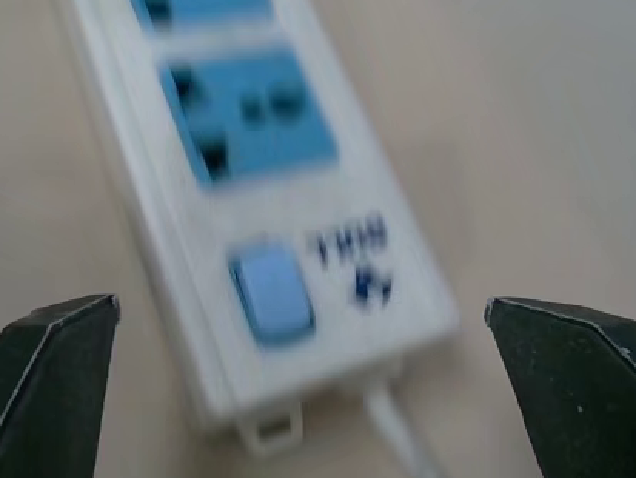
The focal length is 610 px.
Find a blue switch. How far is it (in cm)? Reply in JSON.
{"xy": [271, 293], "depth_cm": 13.8}
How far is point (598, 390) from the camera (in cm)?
7.5
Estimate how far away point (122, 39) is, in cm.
16.2
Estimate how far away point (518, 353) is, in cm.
9.5
